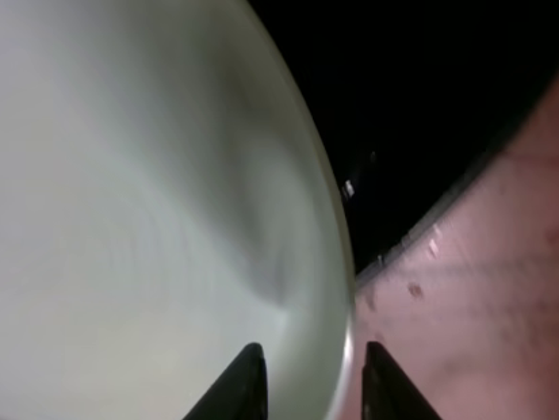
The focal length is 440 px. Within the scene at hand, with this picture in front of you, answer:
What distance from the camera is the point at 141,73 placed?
0.322ft

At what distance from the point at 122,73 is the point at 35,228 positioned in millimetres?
51

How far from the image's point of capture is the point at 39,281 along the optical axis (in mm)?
128

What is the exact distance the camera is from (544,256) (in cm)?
11.0

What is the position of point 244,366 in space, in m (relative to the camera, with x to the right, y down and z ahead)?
(-0.006, 0.029, 0.081)

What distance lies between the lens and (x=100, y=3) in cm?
9.2

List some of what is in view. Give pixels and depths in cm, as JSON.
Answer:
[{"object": "tray", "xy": [448, 88], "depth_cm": 9.1}]

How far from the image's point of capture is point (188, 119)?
10.1cm

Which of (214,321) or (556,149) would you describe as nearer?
(556,149)

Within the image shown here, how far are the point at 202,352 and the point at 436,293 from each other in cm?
7.1

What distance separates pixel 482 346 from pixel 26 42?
0.15 meters

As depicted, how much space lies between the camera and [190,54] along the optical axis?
0.309ft

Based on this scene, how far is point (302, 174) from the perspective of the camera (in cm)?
10.0

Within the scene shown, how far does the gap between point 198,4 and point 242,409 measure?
0.08m

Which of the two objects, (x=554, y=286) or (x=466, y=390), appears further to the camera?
(x=466, y=390)

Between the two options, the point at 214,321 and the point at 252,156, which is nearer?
the point at 252,156

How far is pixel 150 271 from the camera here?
12.1cm

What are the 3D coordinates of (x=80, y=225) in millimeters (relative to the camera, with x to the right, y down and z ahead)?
(-52, 4, 118)
